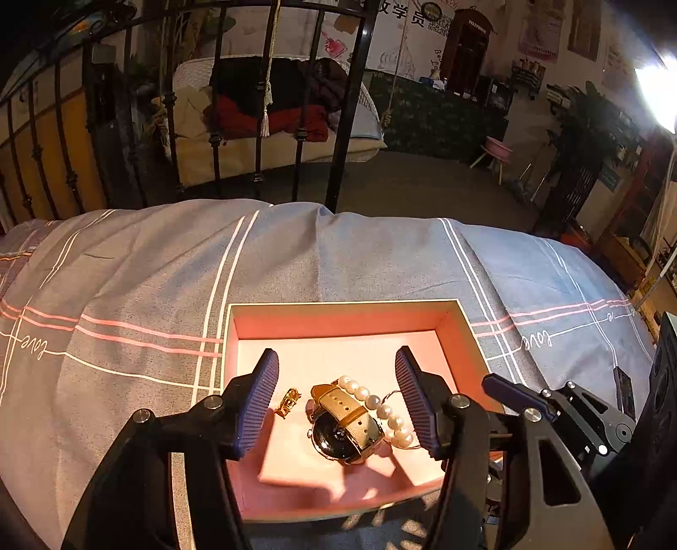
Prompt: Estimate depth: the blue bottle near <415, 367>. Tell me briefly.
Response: The camera can't see the blue bottle from here.

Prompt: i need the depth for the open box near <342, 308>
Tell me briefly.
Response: It's about 0.199 m away.

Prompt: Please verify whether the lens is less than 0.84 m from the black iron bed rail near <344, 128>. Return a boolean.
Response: true

